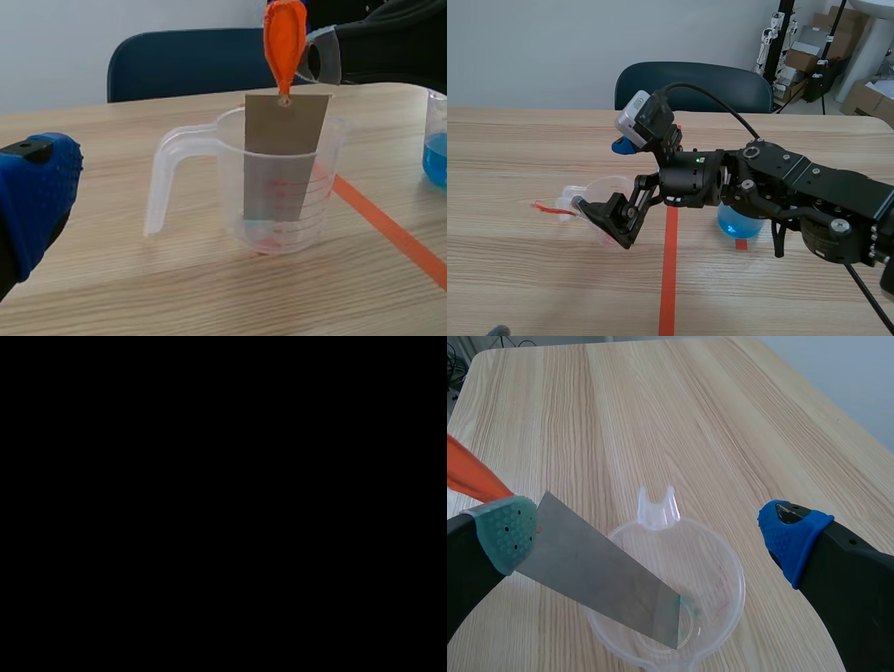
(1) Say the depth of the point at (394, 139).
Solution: 21.1 inches.
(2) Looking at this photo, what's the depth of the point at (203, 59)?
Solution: 30.5 inches.
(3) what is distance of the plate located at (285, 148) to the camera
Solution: 11.5 inches.
